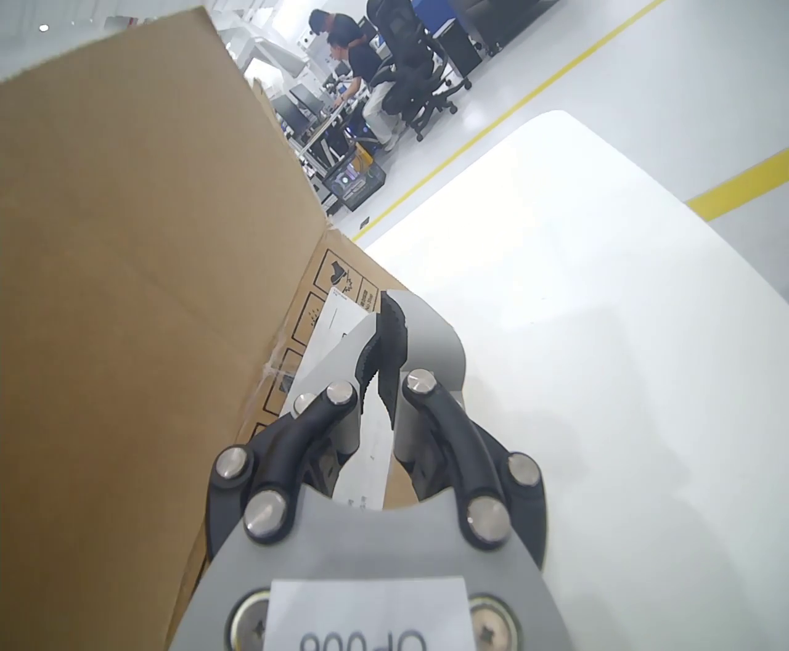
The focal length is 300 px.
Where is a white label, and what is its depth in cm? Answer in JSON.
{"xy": [412, 613], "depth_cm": 5.0}
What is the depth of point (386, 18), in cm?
219.2
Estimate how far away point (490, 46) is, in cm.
241.3
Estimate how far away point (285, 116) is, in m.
2.84
